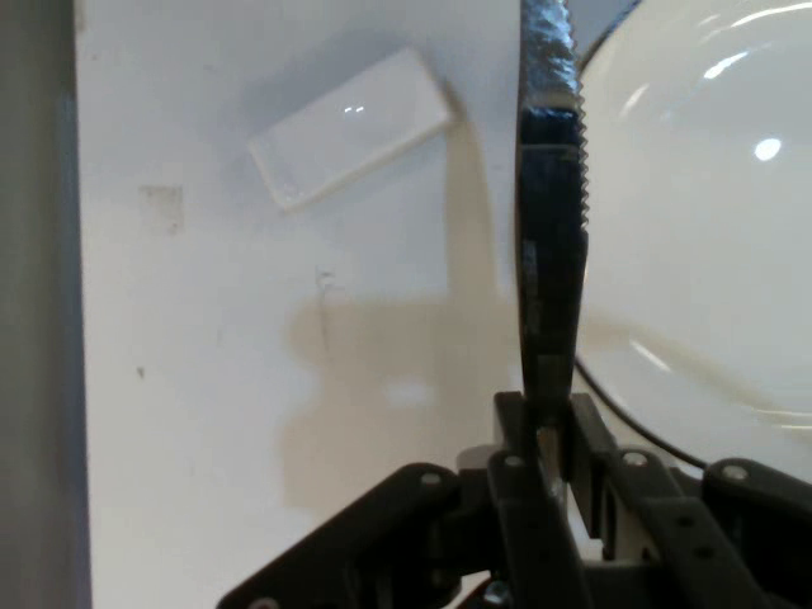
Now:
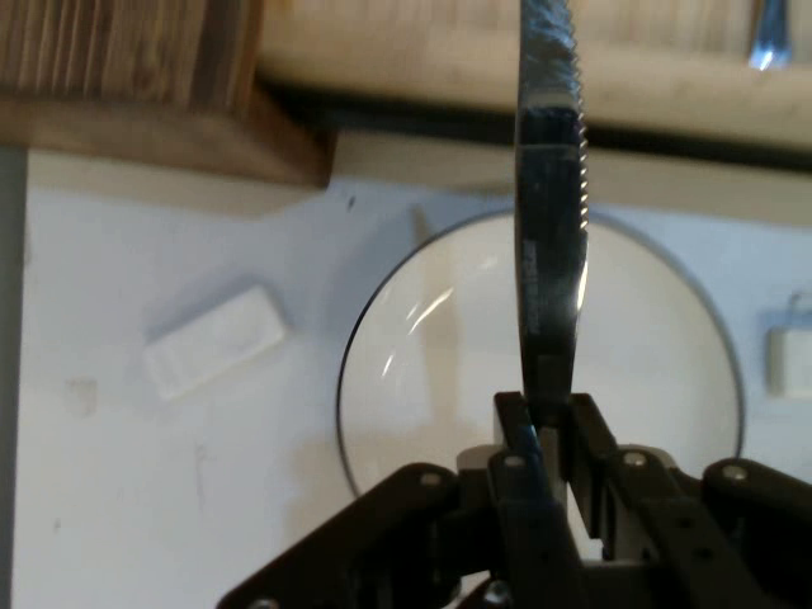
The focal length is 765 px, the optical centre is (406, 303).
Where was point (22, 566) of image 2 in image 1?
[99, 424]
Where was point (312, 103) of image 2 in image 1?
out of view
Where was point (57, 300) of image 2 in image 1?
[123, 78]
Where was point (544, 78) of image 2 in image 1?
moved
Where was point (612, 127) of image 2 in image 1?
out of view
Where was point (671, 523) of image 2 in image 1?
on the gripper
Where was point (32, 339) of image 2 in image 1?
[93, 132]
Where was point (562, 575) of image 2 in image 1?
on the gripper
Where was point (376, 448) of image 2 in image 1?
hidden
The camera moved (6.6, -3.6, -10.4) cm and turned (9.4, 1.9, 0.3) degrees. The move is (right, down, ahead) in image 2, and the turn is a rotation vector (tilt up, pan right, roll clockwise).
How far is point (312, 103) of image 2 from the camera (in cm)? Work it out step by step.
Same point in image 1: out of view, so can't triangulate
Depth by eye ≈ 31.8 cm
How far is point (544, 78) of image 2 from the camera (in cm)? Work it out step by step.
Same point in image 1: it moved, so can't triangulate
Depth by eye ≈ 15.5 cm
